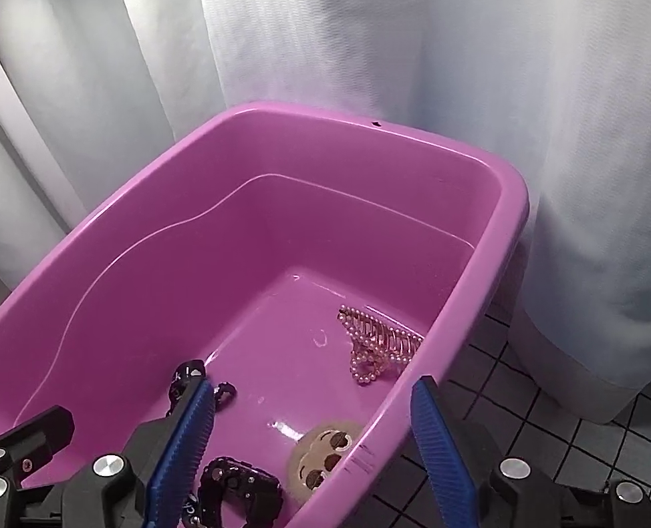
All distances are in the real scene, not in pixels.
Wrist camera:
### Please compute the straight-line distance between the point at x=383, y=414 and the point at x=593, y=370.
approx. 20 cm

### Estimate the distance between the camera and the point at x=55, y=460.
approx. 26 cm

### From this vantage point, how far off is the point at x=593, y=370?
approx. 25 cm

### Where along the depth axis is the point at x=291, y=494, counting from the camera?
approx. 28 cm

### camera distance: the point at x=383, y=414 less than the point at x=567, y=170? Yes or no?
yes

